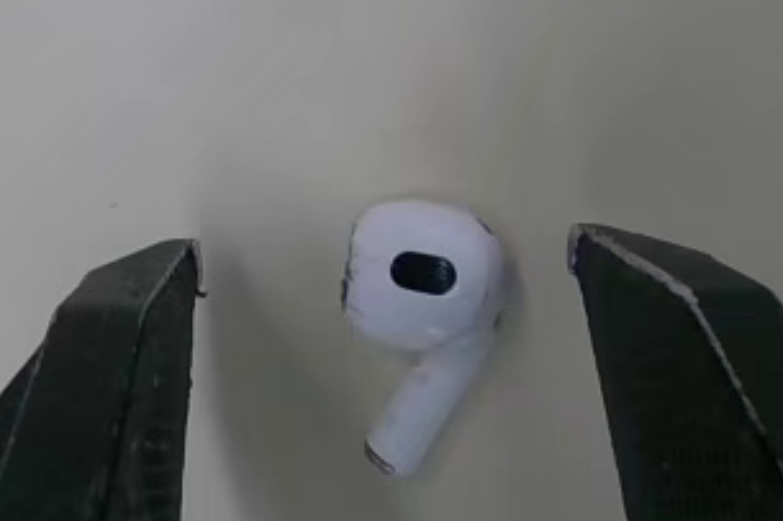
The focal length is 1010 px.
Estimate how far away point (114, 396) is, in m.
0.07
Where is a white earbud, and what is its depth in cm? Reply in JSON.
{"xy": [424, 278], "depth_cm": 9.9}
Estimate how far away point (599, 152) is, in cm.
10.3
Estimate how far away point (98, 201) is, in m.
0.11
